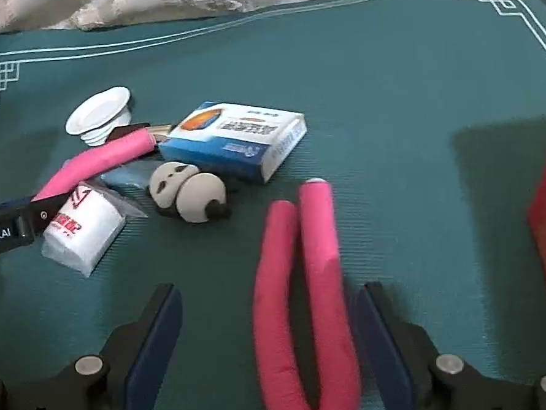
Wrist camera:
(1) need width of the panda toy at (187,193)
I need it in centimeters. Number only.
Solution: 3
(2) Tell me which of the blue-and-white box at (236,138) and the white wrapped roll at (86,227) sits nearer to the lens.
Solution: white wrapped roll
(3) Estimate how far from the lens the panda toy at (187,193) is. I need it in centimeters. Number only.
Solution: 20
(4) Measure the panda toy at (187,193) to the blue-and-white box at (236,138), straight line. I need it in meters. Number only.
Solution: 0.05
